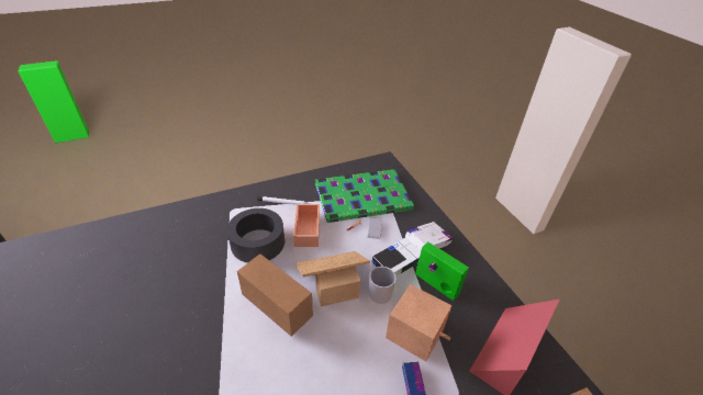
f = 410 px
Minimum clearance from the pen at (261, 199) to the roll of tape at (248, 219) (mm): 69 millimetres
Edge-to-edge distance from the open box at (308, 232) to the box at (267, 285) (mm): 94 millimetres
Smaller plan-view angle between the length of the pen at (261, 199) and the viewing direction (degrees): 85 degrees
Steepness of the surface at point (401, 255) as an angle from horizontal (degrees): 0 degrees
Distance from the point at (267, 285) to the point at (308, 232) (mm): 207 millimetres
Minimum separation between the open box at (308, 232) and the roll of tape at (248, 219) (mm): 20 millimetres
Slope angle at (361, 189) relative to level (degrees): 0 degrees
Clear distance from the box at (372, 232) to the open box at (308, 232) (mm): 103 millimetres
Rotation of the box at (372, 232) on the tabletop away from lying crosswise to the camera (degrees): 83 degrees
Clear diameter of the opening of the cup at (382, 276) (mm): 44 millimetres
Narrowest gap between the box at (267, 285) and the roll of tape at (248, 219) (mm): 37 millimetres
